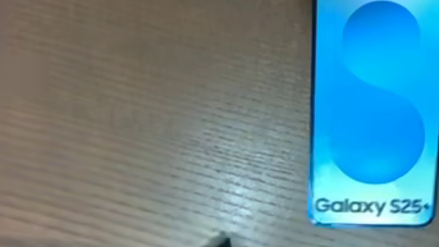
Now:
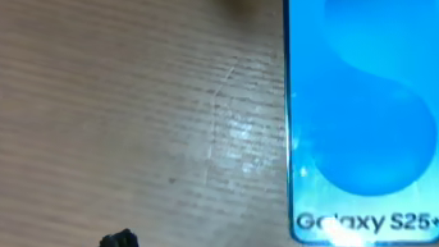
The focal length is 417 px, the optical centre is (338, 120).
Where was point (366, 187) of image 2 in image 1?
[371, 176]
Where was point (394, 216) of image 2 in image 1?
[393, 202]
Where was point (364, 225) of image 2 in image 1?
[368, 209]
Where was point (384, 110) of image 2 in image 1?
[384, 114]
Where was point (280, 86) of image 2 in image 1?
[306, 96]
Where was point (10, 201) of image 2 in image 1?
[88, 186]
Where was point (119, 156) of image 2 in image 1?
[179, 150]
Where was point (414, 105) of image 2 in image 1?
[406, 111]
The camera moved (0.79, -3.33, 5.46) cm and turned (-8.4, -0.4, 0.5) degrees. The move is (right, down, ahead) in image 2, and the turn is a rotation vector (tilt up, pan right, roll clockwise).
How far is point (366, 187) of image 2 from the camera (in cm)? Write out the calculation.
In image 1: (371, 176)
Lens distortion: small
Corrected for the turn = (371, 176) rotated by (8.4, 0.4, -0.5) degrees = (374, 114)
Parallax in y = 114 - 187 = -73 px
Pixels from centre = 114 - 120 = -6 px
Depth = (focal length · move down - pixels from centre · move ahead) / parallax = (417 · (-3.33) - (-6) · 5.46) / (-73) = (-1388.61 - (-32.76)) / (-73) = -1355.85 / (-73) = 18.6 cm
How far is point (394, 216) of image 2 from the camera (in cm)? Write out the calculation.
In image 1: (393, 202)
Lens distortion: small
Corrected for the turn = (393, 202) rotated by (8.4, 0.4, -0.5) degrees = (395, 139)
Parallax in y = 139 - 216 = -77 px
Pixels from centre = 139 - 120 = 19 px
Depth = (focal length · move down - pixels from centre · move ahead) / parallax = (417 · (-3.33) - 19 · 5.46) / (-77) = (-1388.61 - 103.74) / (-77) = -1492.35 / (-77) = 19.4 cm
